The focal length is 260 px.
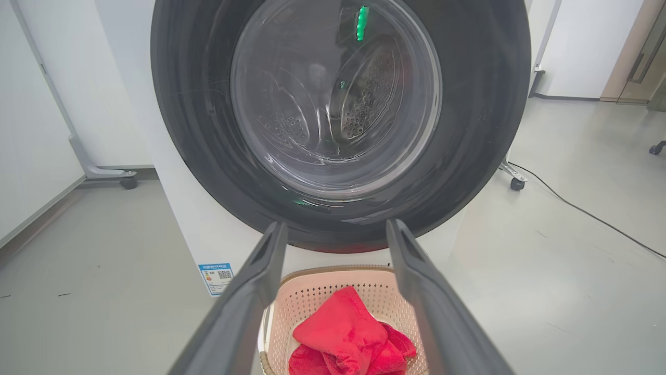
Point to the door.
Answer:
(197, 129)

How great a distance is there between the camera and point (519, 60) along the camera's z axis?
0.278 meters

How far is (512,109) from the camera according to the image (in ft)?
0.993
